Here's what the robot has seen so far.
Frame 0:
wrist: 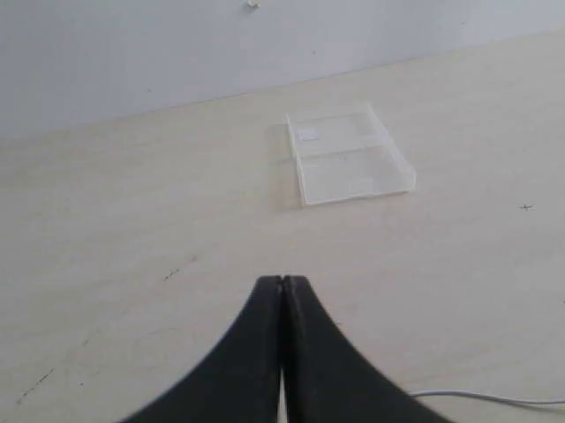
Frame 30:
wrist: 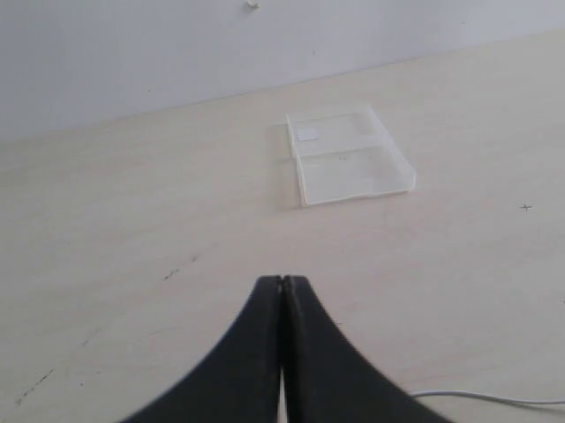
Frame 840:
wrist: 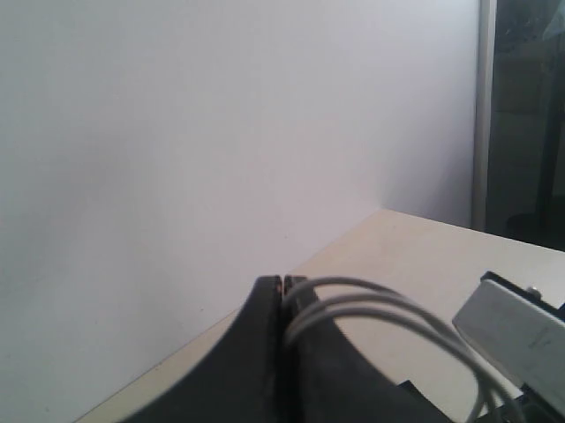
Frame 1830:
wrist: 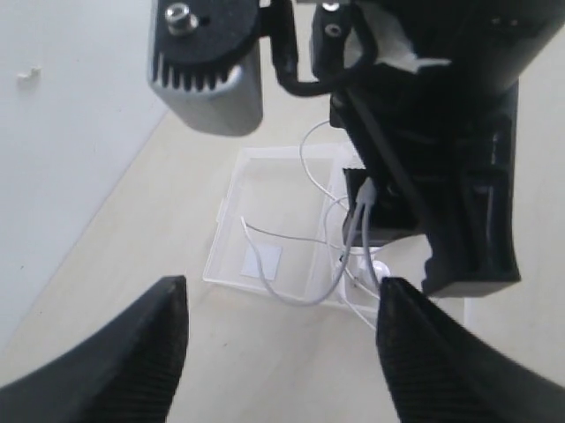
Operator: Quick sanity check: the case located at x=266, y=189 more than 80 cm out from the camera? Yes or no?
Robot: No.
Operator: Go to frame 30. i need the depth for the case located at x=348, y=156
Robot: 49.4 cm.
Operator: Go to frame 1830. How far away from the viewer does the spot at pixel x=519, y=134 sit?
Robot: 25.8 cm.
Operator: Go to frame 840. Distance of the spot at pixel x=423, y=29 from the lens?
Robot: 103.5 cm.
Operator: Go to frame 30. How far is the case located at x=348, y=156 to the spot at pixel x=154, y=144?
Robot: 25.9 cm.
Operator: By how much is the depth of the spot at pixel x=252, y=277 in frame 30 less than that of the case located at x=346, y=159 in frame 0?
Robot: 12.7 cm.
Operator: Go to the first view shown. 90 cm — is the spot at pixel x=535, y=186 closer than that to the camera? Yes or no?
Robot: Yes.
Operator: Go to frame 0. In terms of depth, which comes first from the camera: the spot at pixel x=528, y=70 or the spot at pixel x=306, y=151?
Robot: The spot at pixel x=306, y=151.
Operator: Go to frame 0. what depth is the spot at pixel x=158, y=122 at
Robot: 62.7 cm.
